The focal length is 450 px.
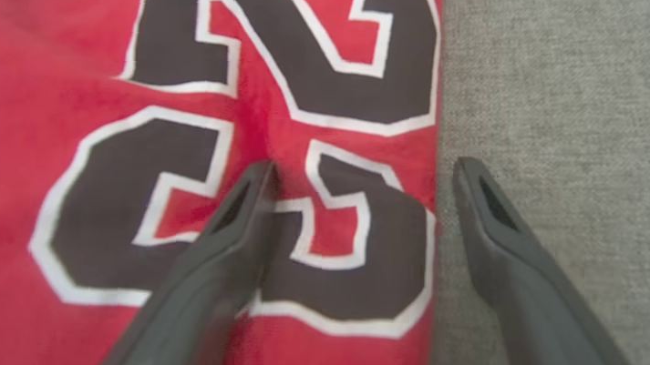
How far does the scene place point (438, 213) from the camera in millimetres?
99

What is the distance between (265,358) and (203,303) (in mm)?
16

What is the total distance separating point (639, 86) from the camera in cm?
9.4

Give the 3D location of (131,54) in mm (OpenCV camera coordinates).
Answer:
(-48, -32, 117)

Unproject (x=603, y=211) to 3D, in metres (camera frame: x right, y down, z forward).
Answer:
(0.058, 0.006, 0.087)

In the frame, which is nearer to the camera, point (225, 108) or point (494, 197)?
point (494, 197)

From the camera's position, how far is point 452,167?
0.102m

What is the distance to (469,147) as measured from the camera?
0.335 ft

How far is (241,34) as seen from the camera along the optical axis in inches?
4.48

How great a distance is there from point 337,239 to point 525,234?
37mm

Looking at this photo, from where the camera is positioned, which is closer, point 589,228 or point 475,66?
point 589,228

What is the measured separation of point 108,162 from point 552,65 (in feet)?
0.345

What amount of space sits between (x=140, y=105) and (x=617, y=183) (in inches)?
4.25

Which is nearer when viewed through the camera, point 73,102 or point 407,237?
point 407,237

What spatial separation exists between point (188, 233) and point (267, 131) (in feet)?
0.097

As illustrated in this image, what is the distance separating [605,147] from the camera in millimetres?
91

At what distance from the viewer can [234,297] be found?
85 mm

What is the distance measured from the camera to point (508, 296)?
0.245 feet

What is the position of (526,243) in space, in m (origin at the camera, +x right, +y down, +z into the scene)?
(0.037, 0.011, 0.079)

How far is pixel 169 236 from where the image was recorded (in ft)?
0.327
